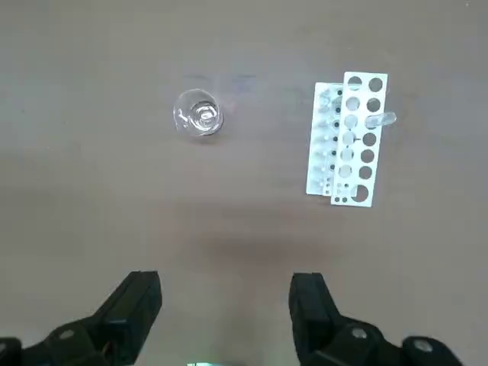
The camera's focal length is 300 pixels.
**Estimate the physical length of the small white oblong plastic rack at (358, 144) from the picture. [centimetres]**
21.8 centimetres

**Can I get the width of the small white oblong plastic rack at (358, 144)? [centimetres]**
6.9 centimetres

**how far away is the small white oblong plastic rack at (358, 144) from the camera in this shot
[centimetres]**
48.7 centimetres

